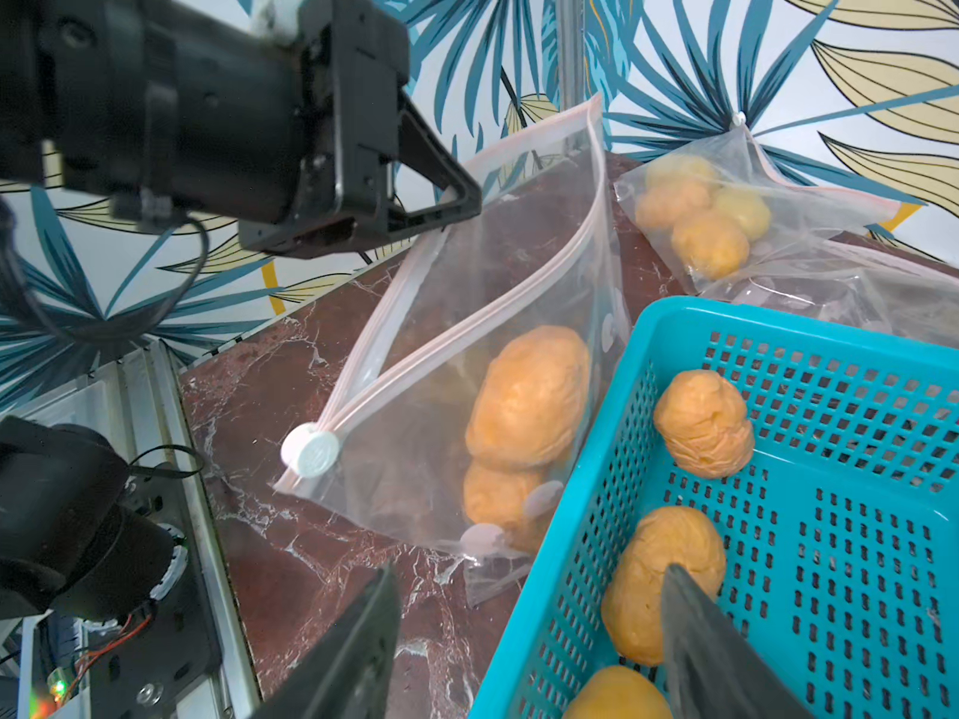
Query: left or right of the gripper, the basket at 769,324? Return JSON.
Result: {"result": "right"}
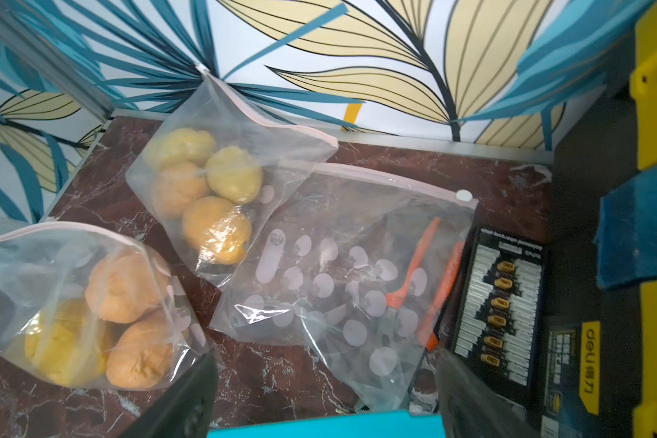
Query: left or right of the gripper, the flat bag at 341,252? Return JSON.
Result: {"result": "right"}
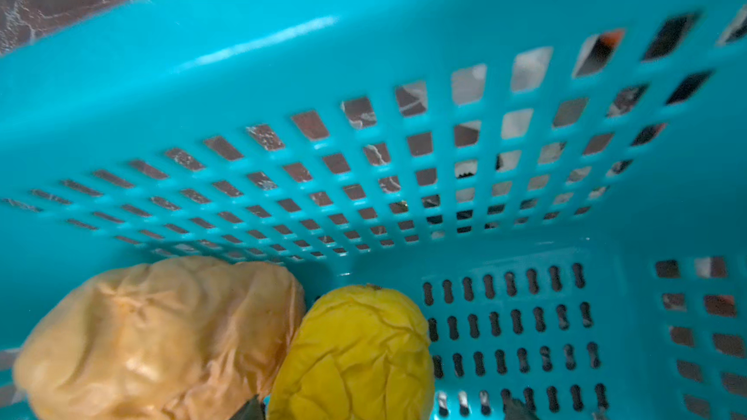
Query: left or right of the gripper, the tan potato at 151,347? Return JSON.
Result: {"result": "left"}
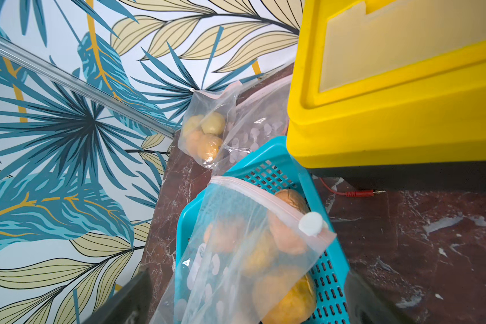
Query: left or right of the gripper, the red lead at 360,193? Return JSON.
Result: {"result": "right"}
